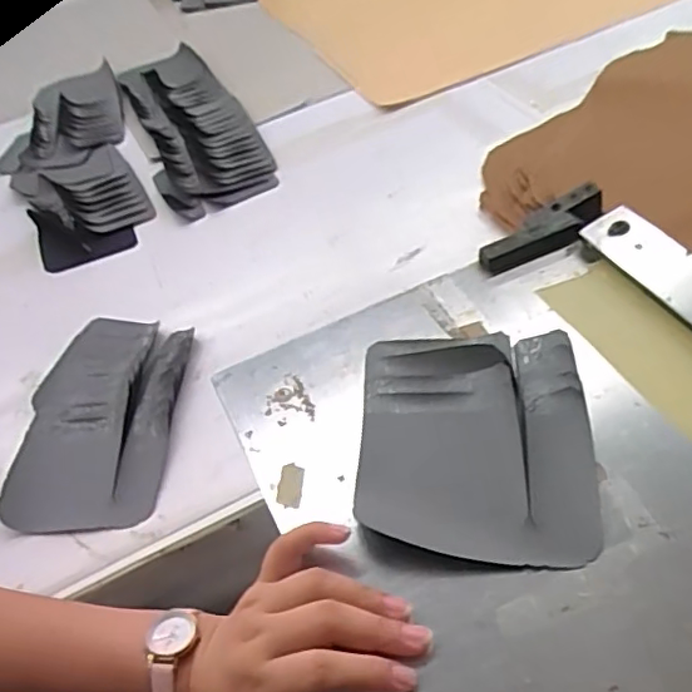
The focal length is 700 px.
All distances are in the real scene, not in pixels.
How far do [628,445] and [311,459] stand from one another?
0.179m

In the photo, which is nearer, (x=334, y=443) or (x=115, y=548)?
(x=334, y=443)

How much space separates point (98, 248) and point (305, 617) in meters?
0.596

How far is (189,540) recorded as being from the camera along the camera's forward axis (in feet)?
1.742

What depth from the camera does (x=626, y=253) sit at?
477 mm

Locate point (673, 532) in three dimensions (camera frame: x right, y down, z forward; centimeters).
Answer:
(16.7, 9.5, 35.7)

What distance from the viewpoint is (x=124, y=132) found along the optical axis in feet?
3.285

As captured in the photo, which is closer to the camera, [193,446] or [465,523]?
[465,523]

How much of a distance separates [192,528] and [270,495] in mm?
156

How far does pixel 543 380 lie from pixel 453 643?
16.6 centimetres

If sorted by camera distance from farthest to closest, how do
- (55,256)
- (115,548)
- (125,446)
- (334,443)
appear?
1. (55,256)
2. (125,446)
3. (115,548)
4. (334,443)

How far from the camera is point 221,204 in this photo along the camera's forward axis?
82.4 centimetres

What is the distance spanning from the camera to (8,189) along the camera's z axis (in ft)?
2.993

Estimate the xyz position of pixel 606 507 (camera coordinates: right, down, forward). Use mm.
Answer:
(137, 85, 368)

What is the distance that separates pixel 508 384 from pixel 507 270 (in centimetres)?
12.0

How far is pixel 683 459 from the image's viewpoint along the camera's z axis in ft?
1.255

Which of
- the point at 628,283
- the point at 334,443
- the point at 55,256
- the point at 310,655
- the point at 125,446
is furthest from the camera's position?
the point at 55,256

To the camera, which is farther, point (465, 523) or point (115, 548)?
point (115, 548)

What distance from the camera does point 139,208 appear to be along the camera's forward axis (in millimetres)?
852

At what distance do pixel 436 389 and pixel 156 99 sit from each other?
809 mm

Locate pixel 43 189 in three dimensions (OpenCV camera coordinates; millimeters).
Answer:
(-395, -203, 911)

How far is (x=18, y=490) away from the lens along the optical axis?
0.568 meters

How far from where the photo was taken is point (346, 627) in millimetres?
325
